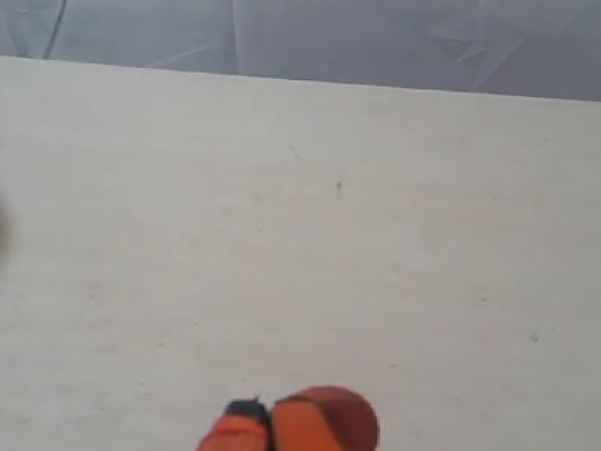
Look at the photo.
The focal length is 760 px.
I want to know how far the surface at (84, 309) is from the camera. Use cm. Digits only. 42.8
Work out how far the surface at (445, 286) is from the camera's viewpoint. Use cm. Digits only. 44.6
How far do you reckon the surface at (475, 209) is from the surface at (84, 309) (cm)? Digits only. 26.1
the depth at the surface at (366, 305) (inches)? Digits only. 17.0
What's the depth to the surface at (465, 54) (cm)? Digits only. 76.8
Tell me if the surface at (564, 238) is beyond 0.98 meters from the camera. Nope
